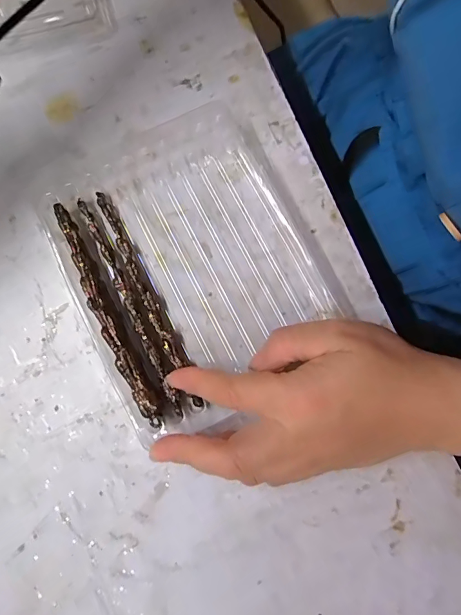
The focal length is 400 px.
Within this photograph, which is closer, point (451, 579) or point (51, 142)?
point (451, 579)

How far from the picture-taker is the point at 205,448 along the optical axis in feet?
0.680

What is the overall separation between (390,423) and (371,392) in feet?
0.078

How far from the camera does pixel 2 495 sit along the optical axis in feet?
0.810

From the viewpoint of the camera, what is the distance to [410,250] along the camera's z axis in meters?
0.334

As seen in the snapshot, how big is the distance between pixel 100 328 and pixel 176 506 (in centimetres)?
11.5

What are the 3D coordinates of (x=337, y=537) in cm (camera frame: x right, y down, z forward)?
(6.3, 13.5, 23.5)

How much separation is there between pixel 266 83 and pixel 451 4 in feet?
0.457

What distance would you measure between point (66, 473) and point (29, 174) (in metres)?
0.199

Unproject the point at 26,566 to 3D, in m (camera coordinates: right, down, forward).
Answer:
(-0.118, 0.150, 0.240)

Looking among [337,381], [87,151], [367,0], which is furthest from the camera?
[367,0]

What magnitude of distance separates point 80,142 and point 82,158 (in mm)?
12

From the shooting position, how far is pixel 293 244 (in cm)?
26.9

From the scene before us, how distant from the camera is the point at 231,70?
0.295 metres

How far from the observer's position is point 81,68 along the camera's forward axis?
0.301m

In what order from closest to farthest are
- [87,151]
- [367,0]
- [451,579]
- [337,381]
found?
[337,381] → [451,579] → [87,151] → [367,0]

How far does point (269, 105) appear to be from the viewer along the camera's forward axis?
289 mm

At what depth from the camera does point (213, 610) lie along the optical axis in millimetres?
231

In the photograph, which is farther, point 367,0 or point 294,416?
point 367,0

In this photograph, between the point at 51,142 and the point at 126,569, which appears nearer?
the point at 126,569

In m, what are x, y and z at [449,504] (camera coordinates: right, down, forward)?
(0.129, 0.116, 0.232)

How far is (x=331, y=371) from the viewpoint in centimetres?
19.8

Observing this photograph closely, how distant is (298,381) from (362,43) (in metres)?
0.365
